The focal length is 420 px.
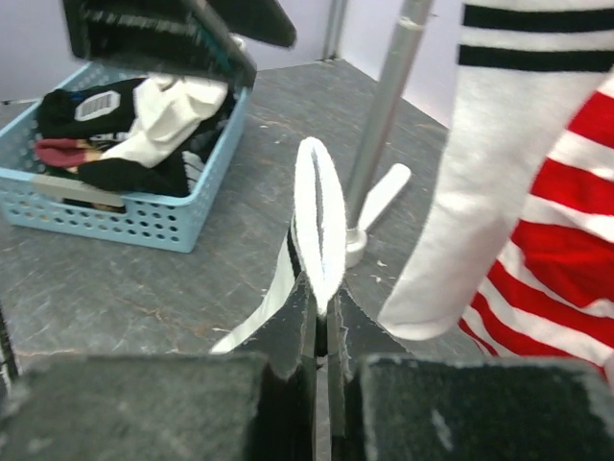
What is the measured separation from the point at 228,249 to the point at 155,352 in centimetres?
13.4

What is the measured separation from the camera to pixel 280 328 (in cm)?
9.2

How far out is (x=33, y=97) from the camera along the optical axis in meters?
0.695

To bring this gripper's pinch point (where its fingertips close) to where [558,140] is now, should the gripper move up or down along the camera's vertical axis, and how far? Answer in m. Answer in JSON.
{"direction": "up", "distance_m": 0.058}

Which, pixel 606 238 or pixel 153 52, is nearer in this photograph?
pixel 606 238

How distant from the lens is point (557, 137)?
0.199 metres

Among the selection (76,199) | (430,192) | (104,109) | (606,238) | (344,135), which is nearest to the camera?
(606,238)

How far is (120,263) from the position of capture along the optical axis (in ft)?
1.418

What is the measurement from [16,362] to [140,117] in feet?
0.830

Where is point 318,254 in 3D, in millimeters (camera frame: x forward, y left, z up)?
(128, -4, -8)

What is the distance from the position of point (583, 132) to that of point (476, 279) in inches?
5.08

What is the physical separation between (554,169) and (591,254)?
0.042m

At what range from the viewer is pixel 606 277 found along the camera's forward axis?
0.181m

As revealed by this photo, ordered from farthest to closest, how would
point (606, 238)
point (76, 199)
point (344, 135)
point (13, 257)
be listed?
1. point (344, 135)
2. point (13, 257)
3. point (76, 199)
4. point (606, 238)

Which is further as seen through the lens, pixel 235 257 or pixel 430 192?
pixel 430 192

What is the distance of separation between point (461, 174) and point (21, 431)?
0.778 feet

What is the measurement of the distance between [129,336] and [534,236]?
0.335m

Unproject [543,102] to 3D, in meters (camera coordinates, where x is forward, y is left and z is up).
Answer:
(0.195, -0.115, 0.062)

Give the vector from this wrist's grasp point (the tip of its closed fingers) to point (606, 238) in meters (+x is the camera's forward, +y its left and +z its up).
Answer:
(0.026, -0.127, 0.014)

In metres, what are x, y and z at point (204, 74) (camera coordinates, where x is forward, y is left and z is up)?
(0.212, 0.051, 0.079)

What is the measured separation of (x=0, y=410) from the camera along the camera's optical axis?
0.317 meters

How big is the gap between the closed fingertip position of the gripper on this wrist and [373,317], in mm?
292

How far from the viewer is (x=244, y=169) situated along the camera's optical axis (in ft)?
1.892

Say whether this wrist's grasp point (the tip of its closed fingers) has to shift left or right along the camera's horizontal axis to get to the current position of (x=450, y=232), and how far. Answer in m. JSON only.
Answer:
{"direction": "right", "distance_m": 0.083}

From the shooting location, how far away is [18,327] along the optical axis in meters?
0.368

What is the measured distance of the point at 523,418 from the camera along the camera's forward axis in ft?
0.097

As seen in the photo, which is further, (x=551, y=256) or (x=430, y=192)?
(x=430, y=192)
